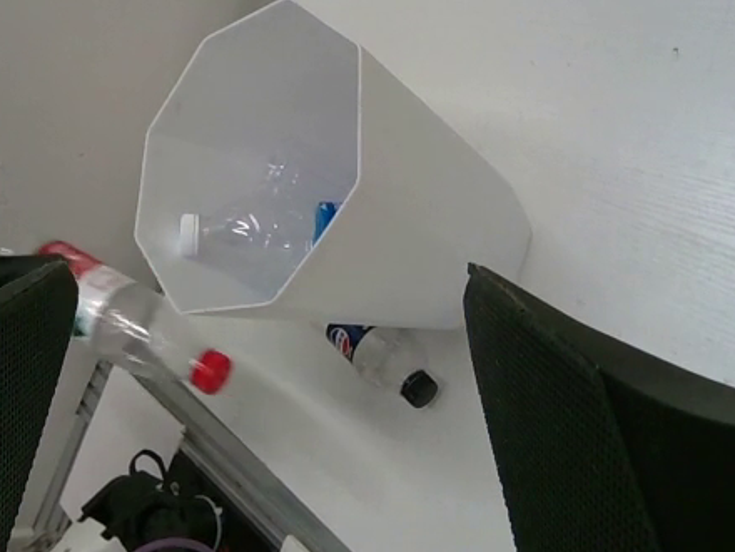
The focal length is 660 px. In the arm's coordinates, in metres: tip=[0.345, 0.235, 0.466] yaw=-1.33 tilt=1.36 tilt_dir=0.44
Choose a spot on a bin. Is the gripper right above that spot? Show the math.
Bin: at (430, 194)
Where the gripper would land: (715, 416)
Error right in the picture ≈ -0.100 m
Error up in the picture ≈ 0.132 m
Picture right, in the arm's axes = (cos(yaw), sin(yaw)) = (cos(-1.33), sin(-1.33)) = (0.238, -0.971)
Picture up, in the arm's axes = (-sin(yaw), cos(yaw)) = (0.971, 0.238)
Move = error right · picture right + error up · picture up = -0.100 · (0.238, -0.971) + 0.132 · (0.971, 0.238) = (0.104, 0.129) m
New position = tip + move = (0.345, 0.235) + (0.104, 0.129) = (0.449, 0.364) m
Distance to move = √(0.104² + 0.129²) = 0.166 m
Lined up (within 0.02 m)? 0.166 ≥ 0.02, so no
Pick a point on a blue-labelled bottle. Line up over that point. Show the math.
Blue-labelled bottle: at (263, 224)
Where the gripper would land: (715, 416)
Error right in the picture ≈ -0.262 m
Error up in the picture ≈ 0.154 m
Picture right, in the arm's axes = (cos(yaw), sin(yaw)) = (cos(-1.33), sin(-1.33)) = (0.238, -0.971)
Picture up, in the arm's axes = (-sin(yaw), cos(yaw)) = (0.971, 0.238)
Move = error right · picture right + error up · picture up = -0.262 · (0.238, -0.971) + 0.154 · (0.971, 0.238) = (0.087, 0.291) m
New position = tip + move = (0.345, 0.235) + (0.087, 0.291) = (0.432, 0.526) m
Distance to move = √(0.087² + 0.291²) = 0.304 m
Already lined up (within 0.02 m)? 0.304 ≥ 0.02, so no
